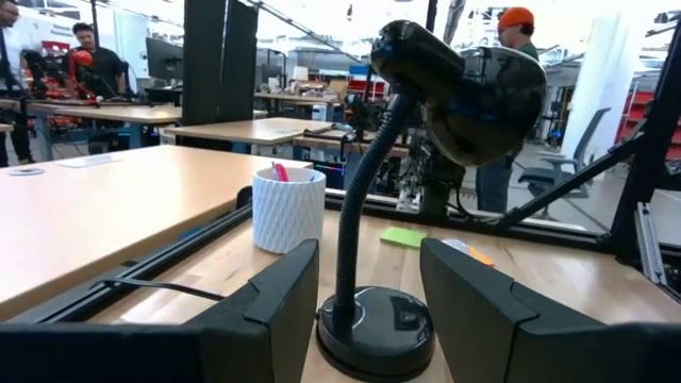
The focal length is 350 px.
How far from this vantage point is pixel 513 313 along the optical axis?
61 millimetres

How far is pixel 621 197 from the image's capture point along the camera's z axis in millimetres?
637

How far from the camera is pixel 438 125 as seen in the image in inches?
13.66

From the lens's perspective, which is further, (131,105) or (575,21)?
(575,21)

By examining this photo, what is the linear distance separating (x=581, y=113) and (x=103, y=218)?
442.3 cm

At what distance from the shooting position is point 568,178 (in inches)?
25.65

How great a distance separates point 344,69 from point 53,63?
3.416m

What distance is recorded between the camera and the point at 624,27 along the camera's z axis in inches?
134.65

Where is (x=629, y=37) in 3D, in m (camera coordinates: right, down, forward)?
(2.910, -1.587, 3.458)

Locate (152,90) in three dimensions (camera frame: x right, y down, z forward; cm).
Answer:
(-187.0, -101.7, 336.7)

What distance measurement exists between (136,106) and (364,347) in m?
3.217

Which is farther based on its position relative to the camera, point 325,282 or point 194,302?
point 325,282

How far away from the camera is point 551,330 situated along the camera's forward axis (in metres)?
0.053

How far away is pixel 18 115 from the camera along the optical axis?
2.586 meters

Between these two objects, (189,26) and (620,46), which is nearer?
(189,26)

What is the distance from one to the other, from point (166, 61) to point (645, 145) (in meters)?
3.911

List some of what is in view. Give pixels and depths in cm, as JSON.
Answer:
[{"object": "green note", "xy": [404, 236], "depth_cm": 64.5}, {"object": "white ribbed cup", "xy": [287, 207], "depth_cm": 51.0}, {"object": "black desk lamp", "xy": [349, 223], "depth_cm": 33.6}]

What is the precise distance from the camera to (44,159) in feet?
8.857
